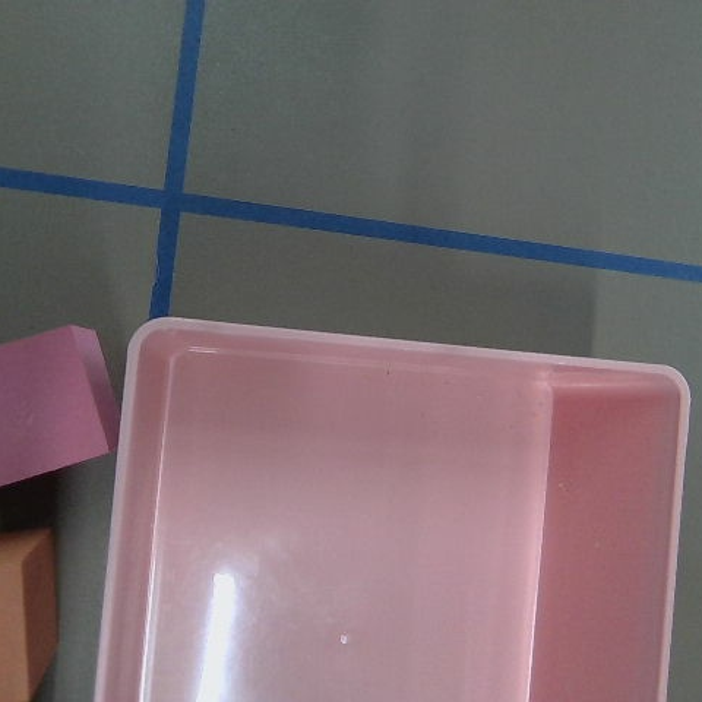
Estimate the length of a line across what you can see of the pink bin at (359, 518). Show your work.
Physical span: about 24.9 cm
Edge pixels: (115, 508), (675, 553)
Apparent span = sqrt((675 - 115)^2 + (553 - 508)^2) = 562 px
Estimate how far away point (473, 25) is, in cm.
39.5
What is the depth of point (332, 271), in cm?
38.2
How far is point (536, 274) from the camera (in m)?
0.40
